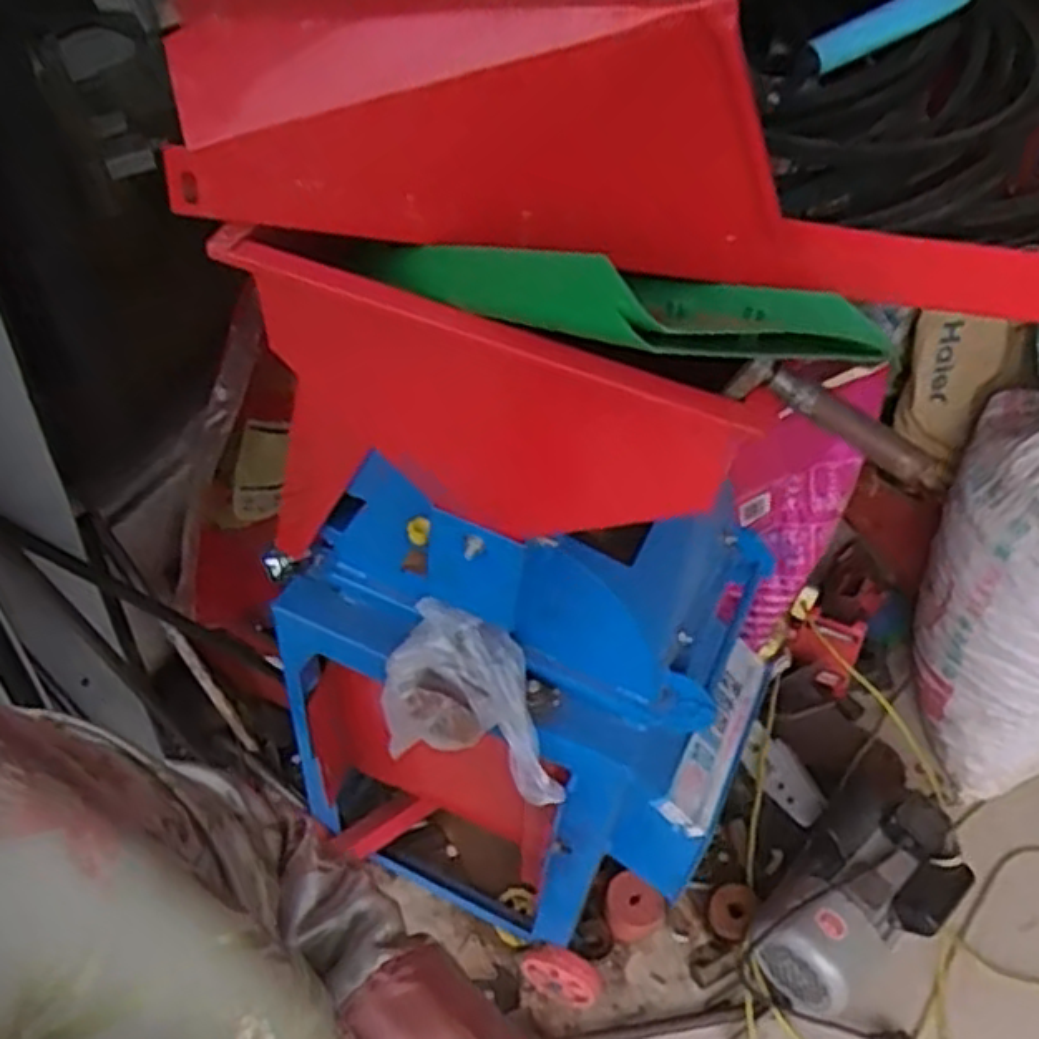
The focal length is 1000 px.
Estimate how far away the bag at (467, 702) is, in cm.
95.5
